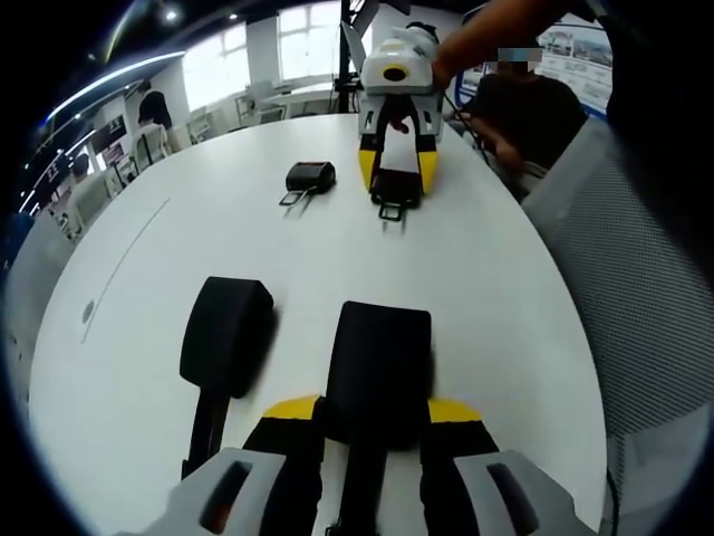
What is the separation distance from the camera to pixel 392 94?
0.21m

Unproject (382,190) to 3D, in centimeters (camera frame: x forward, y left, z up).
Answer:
(23.0, -1.5, 10.0)

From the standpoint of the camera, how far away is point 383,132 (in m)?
0.24

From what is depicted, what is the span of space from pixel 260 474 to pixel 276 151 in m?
0.46

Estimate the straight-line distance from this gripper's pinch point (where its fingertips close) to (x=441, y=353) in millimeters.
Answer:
53

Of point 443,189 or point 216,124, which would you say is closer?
point 443,189

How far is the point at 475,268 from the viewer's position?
0.606ft

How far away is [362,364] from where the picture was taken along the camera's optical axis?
10.8cm

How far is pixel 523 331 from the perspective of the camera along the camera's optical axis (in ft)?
0.49

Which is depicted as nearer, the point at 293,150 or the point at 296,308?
the point at 296,308

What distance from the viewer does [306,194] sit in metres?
0.25

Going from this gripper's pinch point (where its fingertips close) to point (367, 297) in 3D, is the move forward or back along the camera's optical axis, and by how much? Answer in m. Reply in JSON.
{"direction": "forward", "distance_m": 0.052}

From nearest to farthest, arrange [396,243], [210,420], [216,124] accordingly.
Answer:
[210,420]
[396,243]
[216,124]

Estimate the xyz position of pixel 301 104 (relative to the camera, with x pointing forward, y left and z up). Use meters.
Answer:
(1.798, 0.671, 1.847)

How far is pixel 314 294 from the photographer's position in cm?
17.0

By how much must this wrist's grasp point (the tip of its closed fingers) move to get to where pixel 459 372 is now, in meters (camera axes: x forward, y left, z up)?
(0.018, -0.053, 0.005)

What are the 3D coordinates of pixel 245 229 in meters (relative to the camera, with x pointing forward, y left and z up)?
(0.219, 0.128, 0.060)

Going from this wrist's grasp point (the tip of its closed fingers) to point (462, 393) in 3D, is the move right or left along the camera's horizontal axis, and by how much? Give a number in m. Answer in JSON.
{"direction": "right", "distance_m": 0.054}

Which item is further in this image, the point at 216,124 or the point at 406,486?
the point at 216,124

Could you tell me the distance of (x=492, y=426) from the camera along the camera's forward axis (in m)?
0.11

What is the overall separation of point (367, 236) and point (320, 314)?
0.09 metres

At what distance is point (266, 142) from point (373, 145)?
0.33 meters

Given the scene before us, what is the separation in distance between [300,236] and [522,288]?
204mm

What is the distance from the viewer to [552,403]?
11.2cm

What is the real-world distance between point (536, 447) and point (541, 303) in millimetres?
118

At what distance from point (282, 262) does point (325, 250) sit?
38 millimetres

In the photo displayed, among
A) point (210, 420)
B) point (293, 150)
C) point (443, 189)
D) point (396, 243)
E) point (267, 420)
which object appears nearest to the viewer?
point (267, 420)
